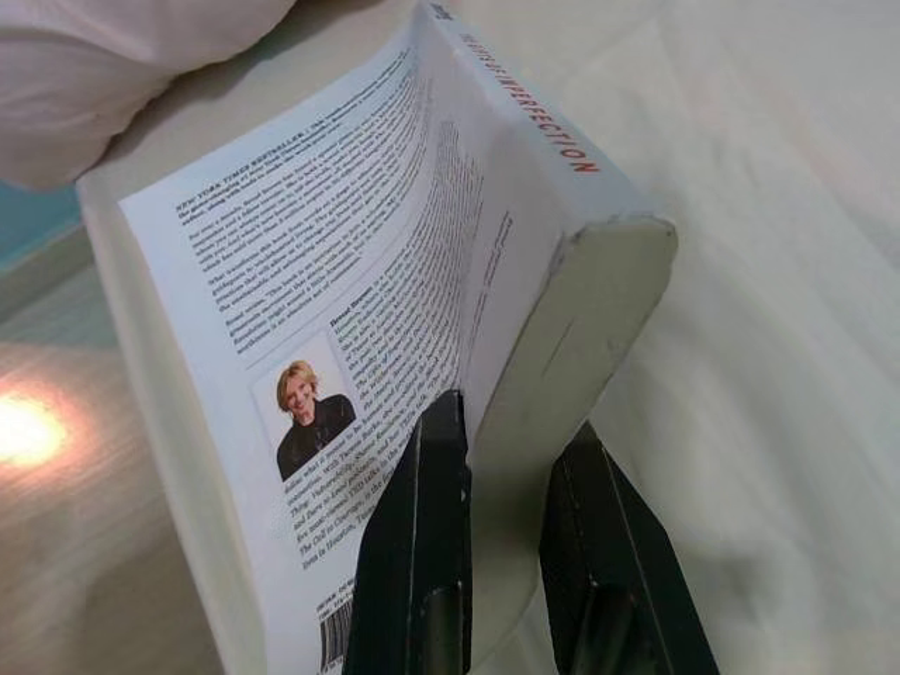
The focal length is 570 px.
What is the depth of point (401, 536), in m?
0.067
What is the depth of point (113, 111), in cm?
26.7
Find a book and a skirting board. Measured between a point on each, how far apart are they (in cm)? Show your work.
Book: at (416, 235), depth ≈ 16.4 cm
Skirting board: at (45, 267), depth ≈ 86.0 cm
Offset in the image plane ≈ 60.6 cm
Depth offset = 86.0 - 16.4 = 69.6 cm
Distance = √(offset in the image plane² + depth offset²) = √(60.6² + 69.6²) = 92.3 cm
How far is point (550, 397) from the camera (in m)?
0.070
